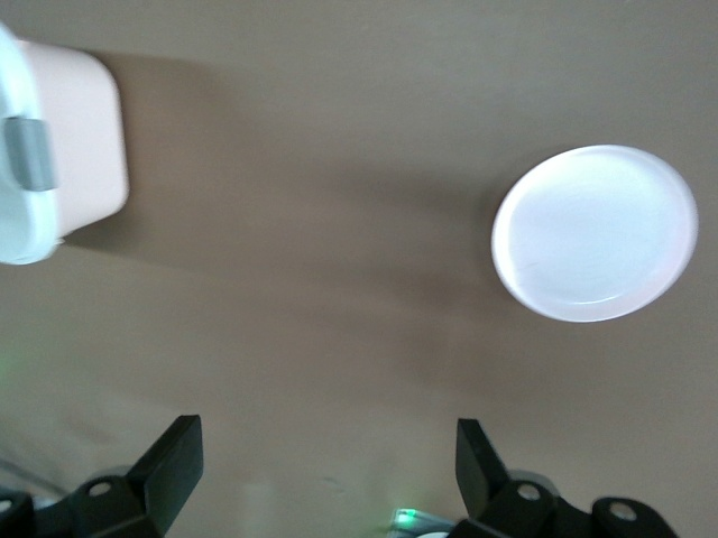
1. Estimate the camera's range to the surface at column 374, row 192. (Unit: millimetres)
488 mm from the camera.
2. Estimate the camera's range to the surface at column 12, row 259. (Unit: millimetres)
444 mm from the camera.
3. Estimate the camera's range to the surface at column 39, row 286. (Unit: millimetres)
657 mm from the camera.
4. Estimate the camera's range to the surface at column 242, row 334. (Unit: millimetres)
598 mm from the camera.
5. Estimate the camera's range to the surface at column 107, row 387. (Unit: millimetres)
700 mm from the camera.
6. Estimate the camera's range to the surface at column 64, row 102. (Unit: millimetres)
431 mm from the camera.
